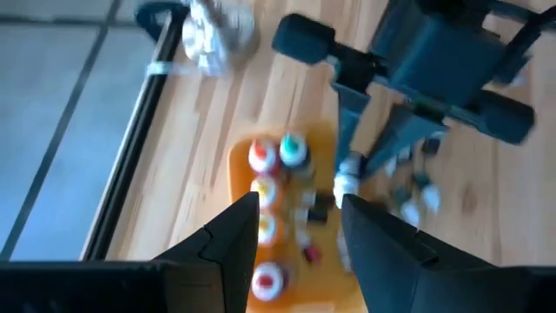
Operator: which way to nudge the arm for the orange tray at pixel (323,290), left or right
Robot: right
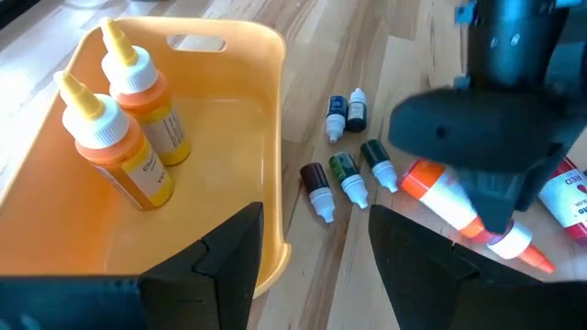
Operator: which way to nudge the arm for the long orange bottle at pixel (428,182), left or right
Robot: right
